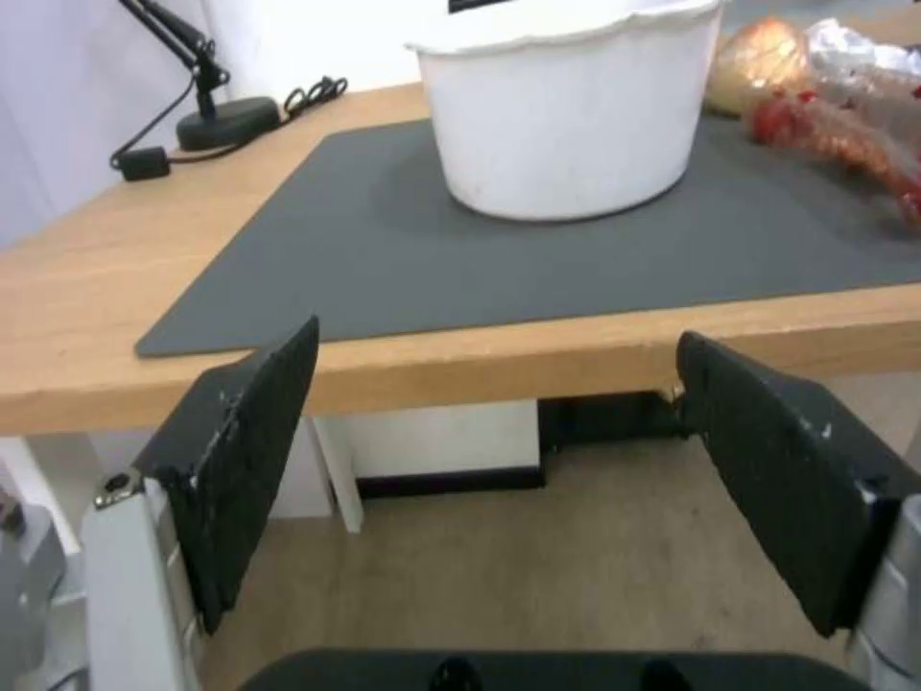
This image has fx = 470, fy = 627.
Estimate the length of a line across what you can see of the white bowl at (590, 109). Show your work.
True size ≈ 18.4 cm
Edges: (431, 109), (699, 109)
Size in the image = 699 − 431 = 268 px
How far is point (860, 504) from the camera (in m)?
0.072
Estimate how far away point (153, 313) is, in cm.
33.6
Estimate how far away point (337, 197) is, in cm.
44.5
